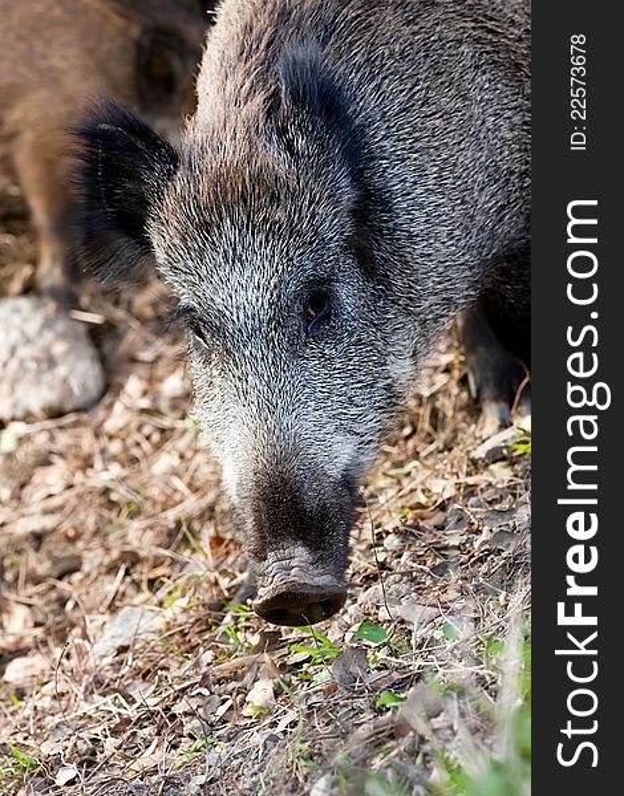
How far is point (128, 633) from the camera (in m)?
4.793
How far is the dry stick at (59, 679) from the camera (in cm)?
441.8
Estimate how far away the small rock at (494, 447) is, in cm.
473.8
